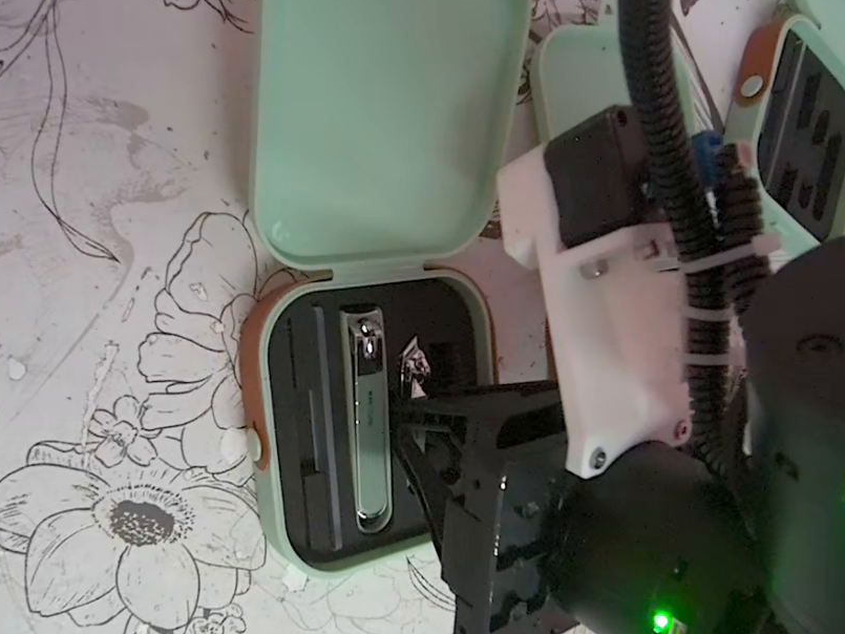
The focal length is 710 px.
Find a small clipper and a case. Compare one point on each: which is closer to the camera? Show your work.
Small clipper: at (366, 402), depth ~ 28.0 cm
Case: at (395, 8), depth ~ 23.7 cm
Comparison: 23.7 < 28.0
Answer: case
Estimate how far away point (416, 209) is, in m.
0.276
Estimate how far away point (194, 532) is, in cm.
26.5
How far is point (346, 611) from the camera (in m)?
0.299
